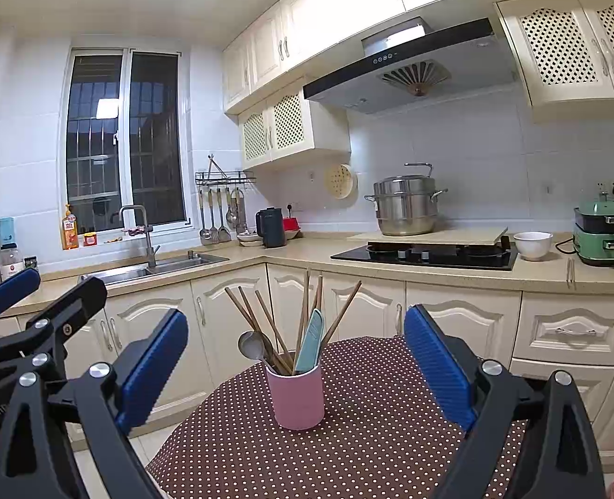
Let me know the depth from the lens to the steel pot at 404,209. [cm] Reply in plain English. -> Roughly 113.8 cm.
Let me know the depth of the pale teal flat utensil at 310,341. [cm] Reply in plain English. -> Roughly 39.9 cm.
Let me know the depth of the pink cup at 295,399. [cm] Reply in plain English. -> Roughly 38.2 cm.
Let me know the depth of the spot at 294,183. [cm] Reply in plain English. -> Roughly 200.6 cm.
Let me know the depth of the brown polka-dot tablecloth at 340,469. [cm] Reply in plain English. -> Roughly 30.3 cm.
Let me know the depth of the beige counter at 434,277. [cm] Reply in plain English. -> Roughly 87.2 cm.
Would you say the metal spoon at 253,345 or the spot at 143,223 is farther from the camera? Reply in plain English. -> The spot at 143,223 lies farther out.
